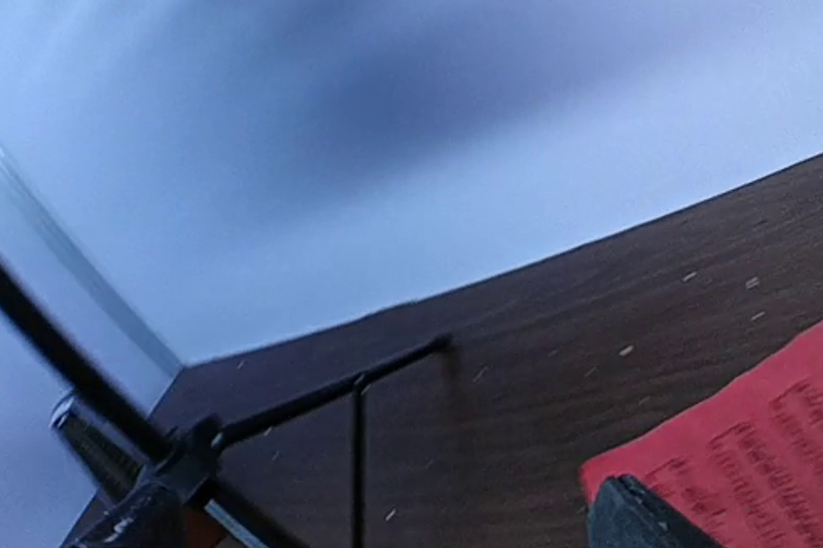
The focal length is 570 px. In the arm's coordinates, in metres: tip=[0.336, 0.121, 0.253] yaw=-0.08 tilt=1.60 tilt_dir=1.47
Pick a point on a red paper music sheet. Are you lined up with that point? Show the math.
Red paper music sheet: at (785, 466)
Spot straight below the gripper: below the picture
Gap right in the picture ≈ 0.109 m
Gap up in the picture ≈ 0.108 m
Picture right, in the arm's axes = (cos(yaw), sin(yaw)) = (cos(-0.08), sin(-0.08)) = (0.997, -0.080)
Picture up, in the arm's axes = (-sin(yaw), cos(yaw)) = (0.080, 0.997)
Move = gap right * picture right + gap up * picture up = 0.109 * (0.997, -0.080) + 0.108 * (0.080, 0.997) = (0.117, 0.099) m
New position = tip + move = (0.336, 0.121) + (0.117, 0.099) = (0.453, 0.220) m
Distance to move = sqrt(0.117^2 + 0.099^2) = 0.153 m
Lined up (within 0.02 m)? 0.153 >= 0.02, so no
